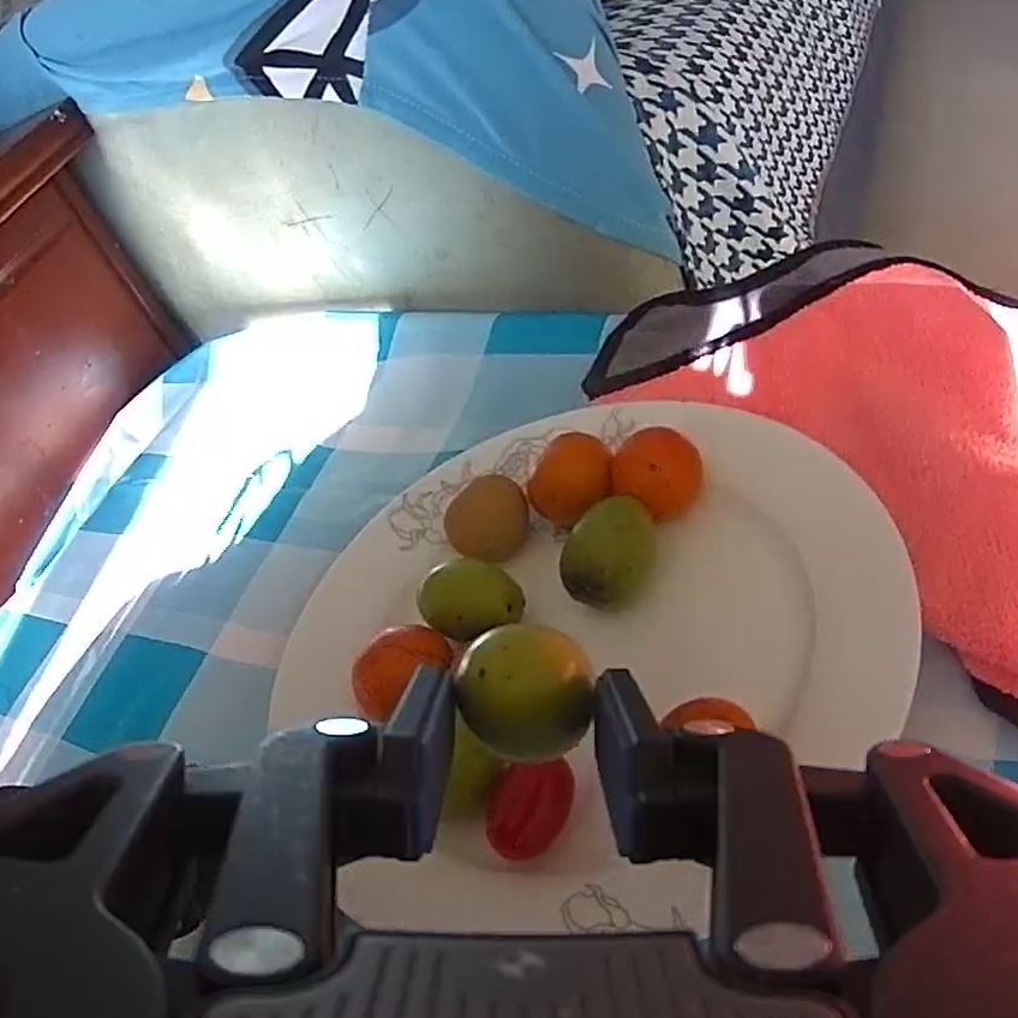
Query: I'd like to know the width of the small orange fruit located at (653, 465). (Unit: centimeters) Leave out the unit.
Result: 2.8
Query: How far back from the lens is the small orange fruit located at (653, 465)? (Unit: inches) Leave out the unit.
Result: 11.0
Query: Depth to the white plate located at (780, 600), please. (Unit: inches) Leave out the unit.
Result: 9.9
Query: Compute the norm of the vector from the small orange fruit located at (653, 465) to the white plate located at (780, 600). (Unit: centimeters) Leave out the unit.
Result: 5.9
